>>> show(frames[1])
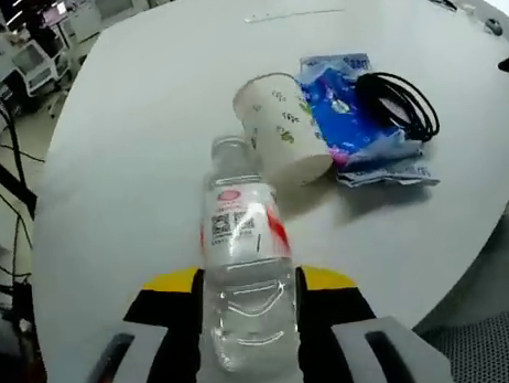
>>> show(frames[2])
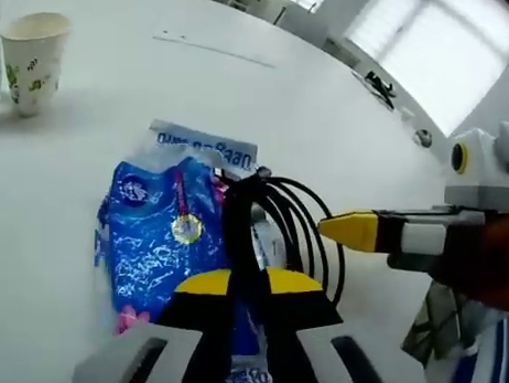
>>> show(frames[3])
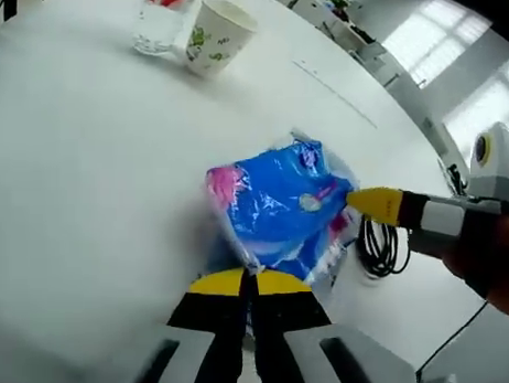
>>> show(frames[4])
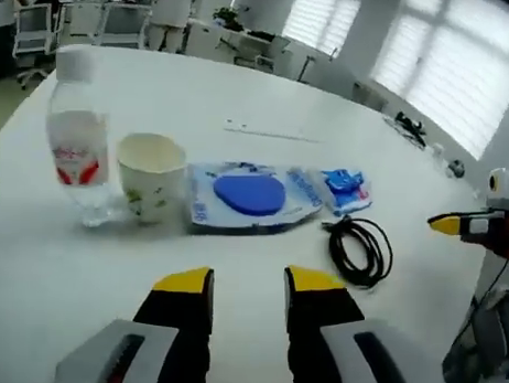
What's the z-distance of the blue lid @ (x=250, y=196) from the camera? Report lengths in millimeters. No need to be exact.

319

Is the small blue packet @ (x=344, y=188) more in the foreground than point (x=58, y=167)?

no

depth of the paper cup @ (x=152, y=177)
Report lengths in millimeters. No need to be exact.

194

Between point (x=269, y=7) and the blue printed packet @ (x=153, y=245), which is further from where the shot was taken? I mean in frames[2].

point (x=269, y=7)

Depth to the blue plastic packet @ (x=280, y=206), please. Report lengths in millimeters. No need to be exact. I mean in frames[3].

141

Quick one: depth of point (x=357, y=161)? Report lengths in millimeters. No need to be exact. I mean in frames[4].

590

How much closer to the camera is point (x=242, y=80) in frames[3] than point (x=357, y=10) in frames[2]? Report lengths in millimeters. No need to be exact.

1777

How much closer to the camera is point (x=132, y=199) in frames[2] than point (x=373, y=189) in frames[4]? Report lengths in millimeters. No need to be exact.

376

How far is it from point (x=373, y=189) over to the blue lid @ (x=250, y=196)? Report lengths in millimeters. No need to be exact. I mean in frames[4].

343

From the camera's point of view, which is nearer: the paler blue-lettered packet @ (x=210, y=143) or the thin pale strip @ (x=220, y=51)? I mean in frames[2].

paler blue-lettered packet

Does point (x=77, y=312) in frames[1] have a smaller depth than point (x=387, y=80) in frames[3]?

yes

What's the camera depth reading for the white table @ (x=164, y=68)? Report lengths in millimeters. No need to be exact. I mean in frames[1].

345

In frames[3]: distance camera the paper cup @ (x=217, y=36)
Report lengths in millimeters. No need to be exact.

193

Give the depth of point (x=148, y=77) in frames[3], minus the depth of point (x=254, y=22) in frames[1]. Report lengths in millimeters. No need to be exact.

-219

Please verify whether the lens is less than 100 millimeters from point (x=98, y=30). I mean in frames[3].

no

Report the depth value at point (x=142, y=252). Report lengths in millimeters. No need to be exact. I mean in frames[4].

218

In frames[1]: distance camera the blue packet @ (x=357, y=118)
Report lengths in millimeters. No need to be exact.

210

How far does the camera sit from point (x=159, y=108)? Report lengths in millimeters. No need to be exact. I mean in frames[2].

227

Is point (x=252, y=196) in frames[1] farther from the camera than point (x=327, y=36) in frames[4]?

no

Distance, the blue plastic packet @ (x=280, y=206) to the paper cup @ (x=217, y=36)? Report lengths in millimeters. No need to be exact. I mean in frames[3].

179

